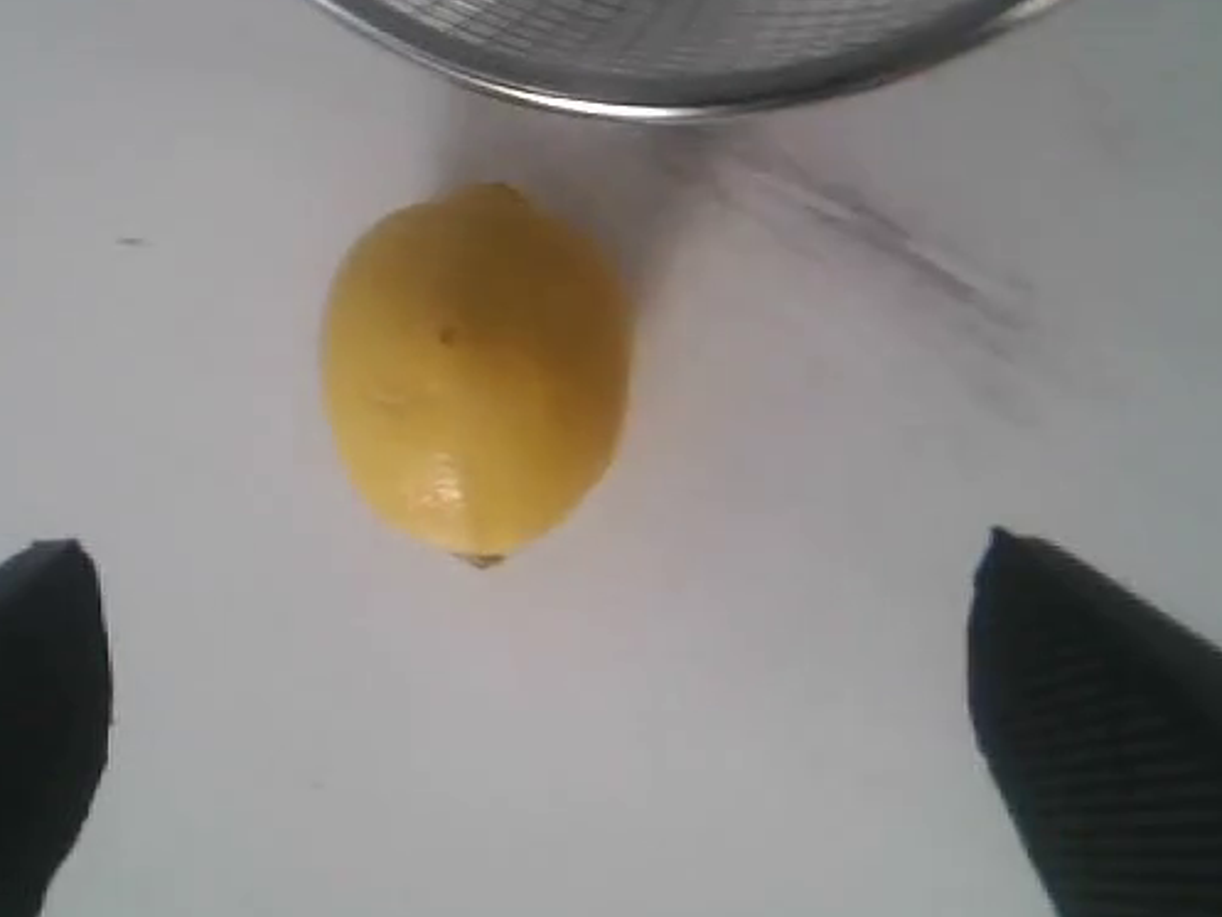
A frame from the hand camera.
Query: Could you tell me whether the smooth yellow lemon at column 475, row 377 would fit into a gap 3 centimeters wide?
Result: no
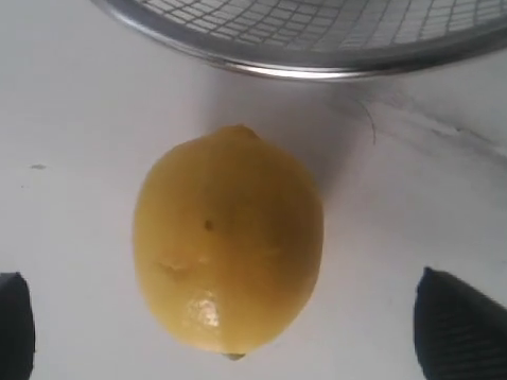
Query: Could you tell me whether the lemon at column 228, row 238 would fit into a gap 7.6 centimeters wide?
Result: yes
